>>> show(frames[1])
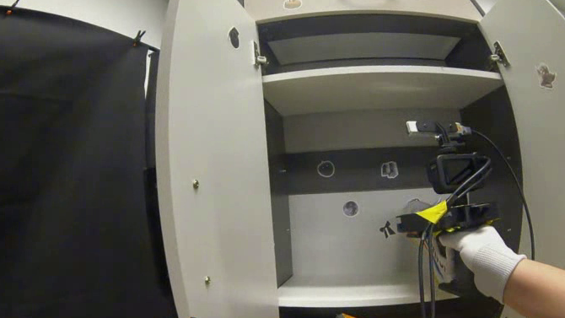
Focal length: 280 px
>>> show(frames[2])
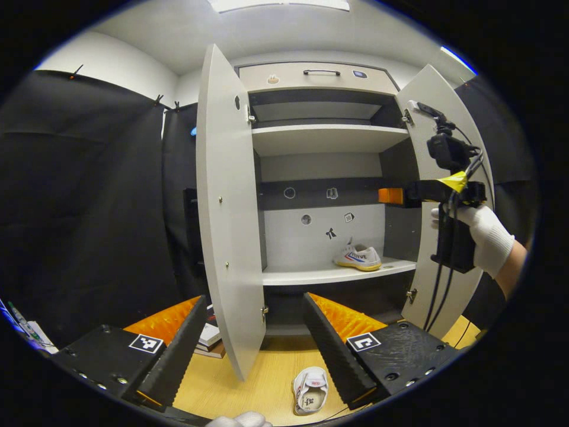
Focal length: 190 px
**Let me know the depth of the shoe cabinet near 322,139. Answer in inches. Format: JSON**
{"answer_in": 20.3}

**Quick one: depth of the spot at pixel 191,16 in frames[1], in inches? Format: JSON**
{"answer_in": 9.3}

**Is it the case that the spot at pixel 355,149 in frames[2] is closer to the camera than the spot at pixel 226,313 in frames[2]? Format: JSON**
{"answer": false}

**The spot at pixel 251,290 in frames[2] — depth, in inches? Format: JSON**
{"answer_in": 13.2}

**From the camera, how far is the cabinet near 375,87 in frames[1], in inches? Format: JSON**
{"answer_in": 19.2}

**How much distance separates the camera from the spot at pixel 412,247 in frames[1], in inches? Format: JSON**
{"answer_in": 23.1}

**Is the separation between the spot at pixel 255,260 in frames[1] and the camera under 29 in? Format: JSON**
{"answer": true}

